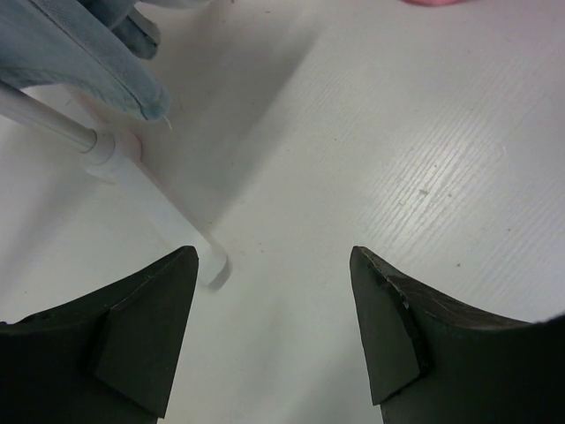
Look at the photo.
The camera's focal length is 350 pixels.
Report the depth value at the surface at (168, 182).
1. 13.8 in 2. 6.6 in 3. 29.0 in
1.
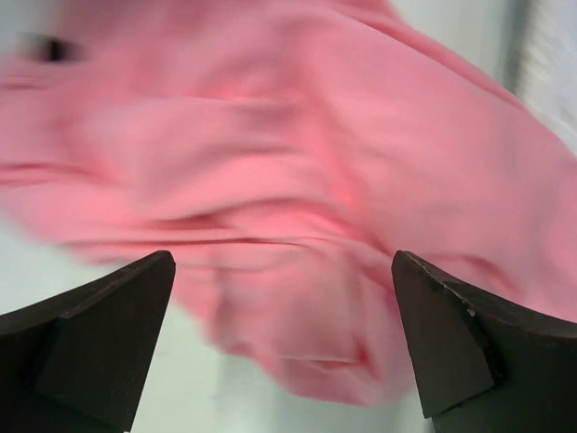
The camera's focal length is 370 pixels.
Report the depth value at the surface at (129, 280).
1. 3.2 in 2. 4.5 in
2.
